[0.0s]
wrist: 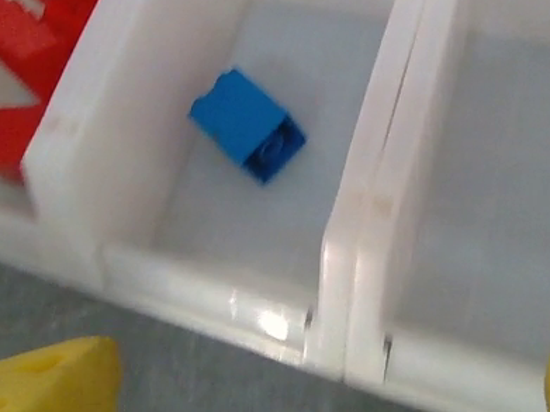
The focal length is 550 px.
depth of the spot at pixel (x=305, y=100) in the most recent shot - 27.4 cm
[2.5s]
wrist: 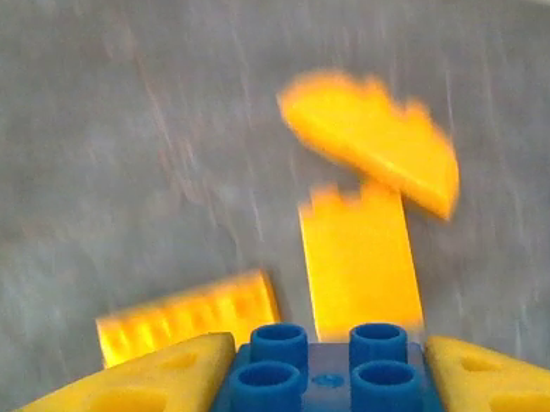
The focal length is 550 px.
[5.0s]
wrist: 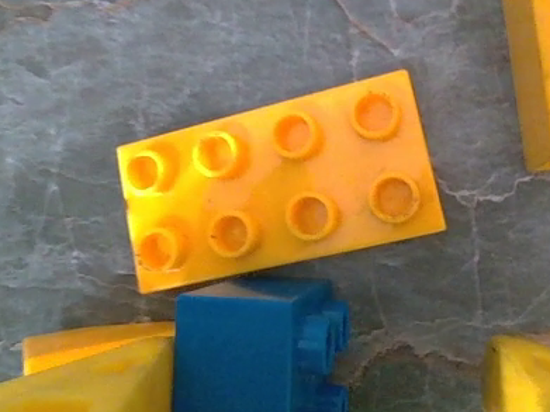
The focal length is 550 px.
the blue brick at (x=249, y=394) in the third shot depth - 8.7 cm
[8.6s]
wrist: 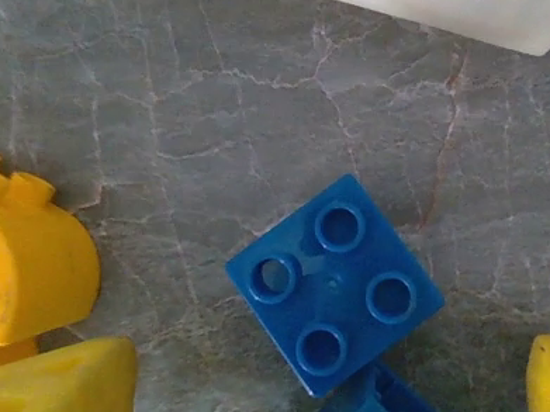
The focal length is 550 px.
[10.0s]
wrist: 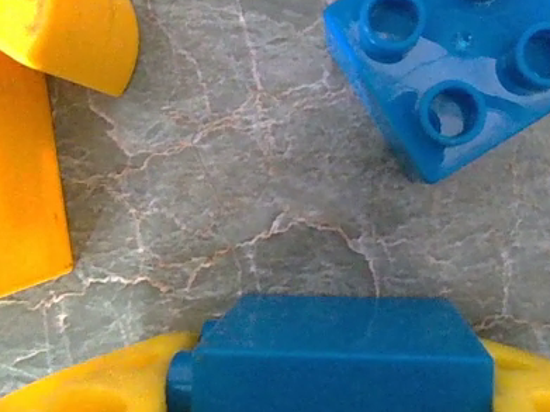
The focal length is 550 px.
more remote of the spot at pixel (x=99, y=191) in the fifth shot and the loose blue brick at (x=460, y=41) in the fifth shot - The spot at pixel (x=99, y=191) in the fifth shot
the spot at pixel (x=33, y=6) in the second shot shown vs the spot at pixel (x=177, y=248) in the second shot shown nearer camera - The spot at pixel (x=177, y=248) in the second shot shown
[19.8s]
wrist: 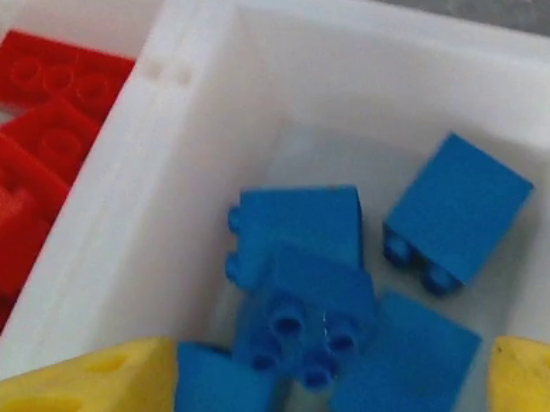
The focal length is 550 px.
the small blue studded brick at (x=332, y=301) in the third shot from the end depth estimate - 10.5 cm
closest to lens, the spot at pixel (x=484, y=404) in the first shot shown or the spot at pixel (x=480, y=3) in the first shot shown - The spot at pixel (x=484, y=404) in the first shot shown
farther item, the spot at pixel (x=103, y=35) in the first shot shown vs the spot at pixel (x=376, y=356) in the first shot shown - The spot at pixel (x=103, y=35) in the first shot shown
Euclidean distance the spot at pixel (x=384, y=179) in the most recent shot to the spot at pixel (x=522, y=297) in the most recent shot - 6.7 cm
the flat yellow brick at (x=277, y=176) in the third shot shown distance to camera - 10.8 cm
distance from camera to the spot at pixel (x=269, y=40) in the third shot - 12.1 cm
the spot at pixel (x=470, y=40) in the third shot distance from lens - 10.7 cm
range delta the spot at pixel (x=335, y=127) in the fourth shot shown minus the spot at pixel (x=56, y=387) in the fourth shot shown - 4.9 cm
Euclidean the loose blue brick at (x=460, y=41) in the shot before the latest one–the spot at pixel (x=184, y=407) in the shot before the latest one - 6.3 cm
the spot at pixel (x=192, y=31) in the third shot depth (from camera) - 12.7 cm
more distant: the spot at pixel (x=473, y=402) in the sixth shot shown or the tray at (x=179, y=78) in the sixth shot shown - The spot at pixel (x=473, y=402) in the sixth shot shown
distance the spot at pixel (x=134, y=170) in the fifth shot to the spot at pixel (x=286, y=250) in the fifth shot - 3.2 cm
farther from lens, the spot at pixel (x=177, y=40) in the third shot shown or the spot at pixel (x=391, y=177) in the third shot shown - The spot at pixel (x=177, y=40) in the third shot shown
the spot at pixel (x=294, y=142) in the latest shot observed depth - 21.6 cm
